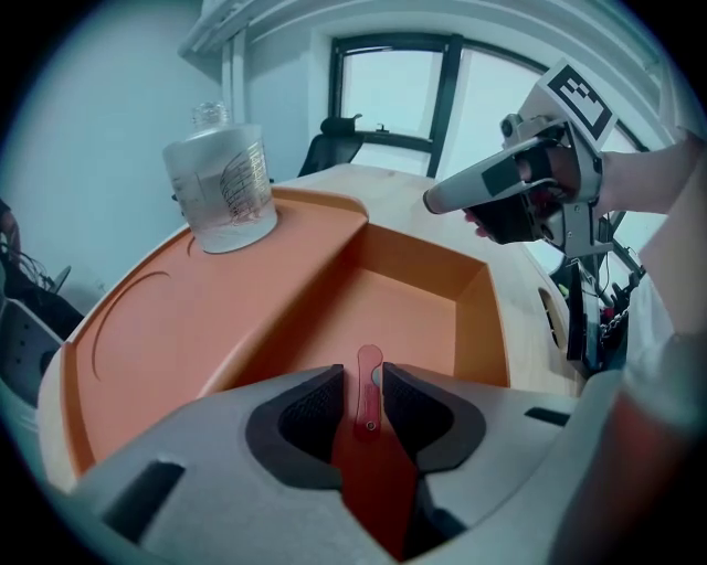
* **the orange box near (414,315) vs the spot at (410,181) farther:** The spot at (410,181)
* **the spot at (238,287) vs the spot at (452,157) farther:** The spot at (452,157)
* **the spot at (227,164) vs the spot at (274,156) farther:** The spot at (274,156)
